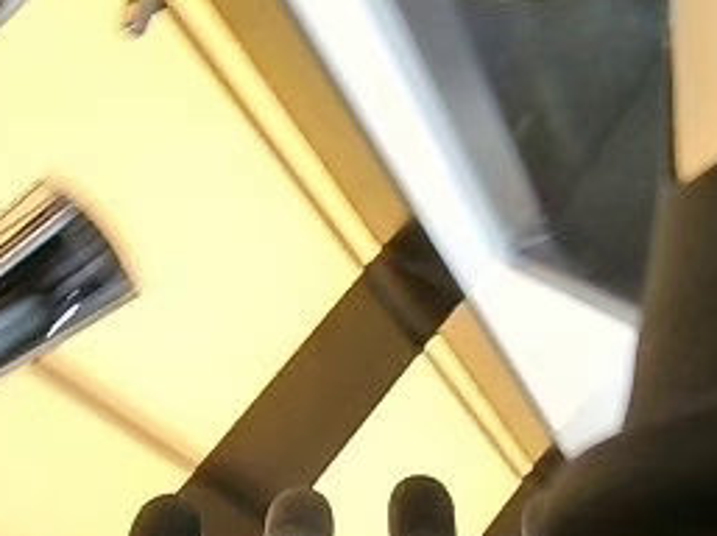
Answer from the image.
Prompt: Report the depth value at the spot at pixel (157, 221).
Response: 56.0 cm

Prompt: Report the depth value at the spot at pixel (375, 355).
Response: 74.2 cm

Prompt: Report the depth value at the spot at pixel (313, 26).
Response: 57.0 cm

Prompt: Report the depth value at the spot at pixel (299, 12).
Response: 56.3 cm

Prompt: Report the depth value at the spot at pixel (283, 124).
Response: 59.2 cm

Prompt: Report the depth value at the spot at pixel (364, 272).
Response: 69.5 cm

